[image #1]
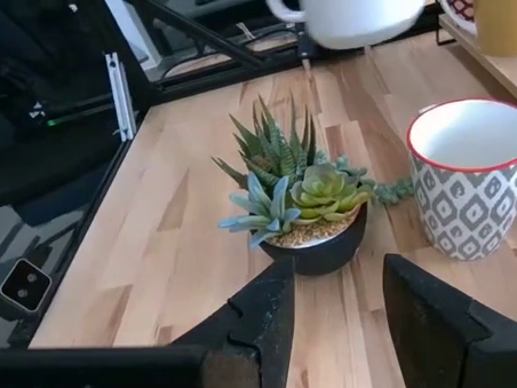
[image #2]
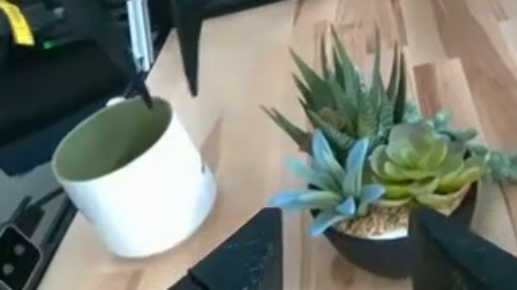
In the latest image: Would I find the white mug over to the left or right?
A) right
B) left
B
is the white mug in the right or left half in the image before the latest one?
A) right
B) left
A
